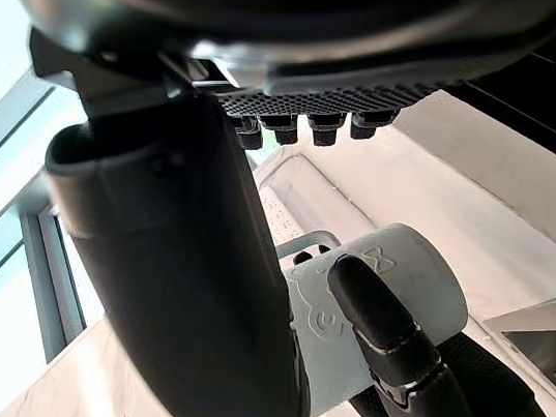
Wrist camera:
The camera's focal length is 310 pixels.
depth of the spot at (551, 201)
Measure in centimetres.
About 17.8 centimetres.
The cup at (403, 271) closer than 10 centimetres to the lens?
No.
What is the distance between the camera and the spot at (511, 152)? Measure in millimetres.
About 185 millimetres.
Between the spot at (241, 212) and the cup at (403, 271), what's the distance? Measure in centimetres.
About 11.6 centimetres.
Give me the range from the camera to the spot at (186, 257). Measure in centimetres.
About 5.4 centimetres.
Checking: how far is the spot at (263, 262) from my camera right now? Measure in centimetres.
About 6.5 centimetres.
